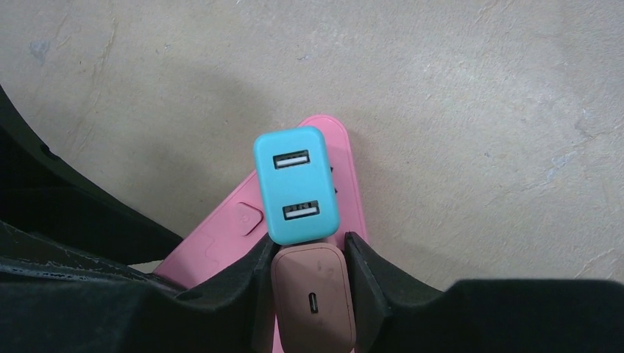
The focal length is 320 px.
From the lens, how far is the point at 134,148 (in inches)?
8.22

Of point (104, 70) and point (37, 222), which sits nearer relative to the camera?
point (37, 222)

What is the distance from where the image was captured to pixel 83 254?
0.120 m

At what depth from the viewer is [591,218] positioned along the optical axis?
16.4 centimetres

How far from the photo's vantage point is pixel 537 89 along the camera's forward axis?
168 millimetres

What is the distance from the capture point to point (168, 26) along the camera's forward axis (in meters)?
0.203

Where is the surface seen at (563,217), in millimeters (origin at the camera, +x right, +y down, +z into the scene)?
(129, 19, 167)

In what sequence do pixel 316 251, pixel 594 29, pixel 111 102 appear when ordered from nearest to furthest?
pixel 316 251, pixel 594 29, pixel 111 102

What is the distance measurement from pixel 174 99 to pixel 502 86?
0.194 m

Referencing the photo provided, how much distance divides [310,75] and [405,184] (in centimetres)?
8.4

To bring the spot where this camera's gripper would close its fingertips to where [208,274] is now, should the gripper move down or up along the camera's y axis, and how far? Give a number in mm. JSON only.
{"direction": "down", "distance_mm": 19}

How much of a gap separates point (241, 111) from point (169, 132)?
5.1 cm

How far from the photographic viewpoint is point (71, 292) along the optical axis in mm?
34

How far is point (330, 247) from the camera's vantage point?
11.3 centimetres

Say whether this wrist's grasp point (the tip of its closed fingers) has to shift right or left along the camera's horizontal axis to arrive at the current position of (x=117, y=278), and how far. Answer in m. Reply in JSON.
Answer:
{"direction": "left", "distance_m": 0.077}

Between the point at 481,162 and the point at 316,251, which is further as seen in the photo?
the point at 481,162

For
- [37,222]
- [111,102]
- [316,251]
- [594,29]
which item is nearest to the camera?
[316,251]

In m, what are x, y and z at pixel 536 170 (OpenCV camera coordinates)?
(0.116, -0.006, 0.168)

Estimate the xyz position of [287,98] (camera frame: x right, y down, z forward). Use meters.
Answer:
(-0.018, -0.049, 0.190)

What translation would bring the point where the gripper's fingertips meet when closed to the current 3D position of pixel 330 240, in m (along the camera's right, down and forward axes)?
(0.006, -0.003, -0.026)

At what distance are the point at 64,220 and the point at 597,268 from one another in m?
0.266

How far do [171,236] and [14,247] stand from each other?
7.6cm

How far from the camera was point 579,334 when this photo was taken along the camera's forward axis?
3.1cm

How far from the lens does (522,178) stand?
0.170m

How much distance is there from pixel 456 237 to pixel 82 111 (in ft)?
0.830

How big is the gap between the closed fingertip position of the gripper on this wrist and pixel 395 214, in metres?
0.057

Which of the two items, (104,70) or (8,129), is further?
(104,70)
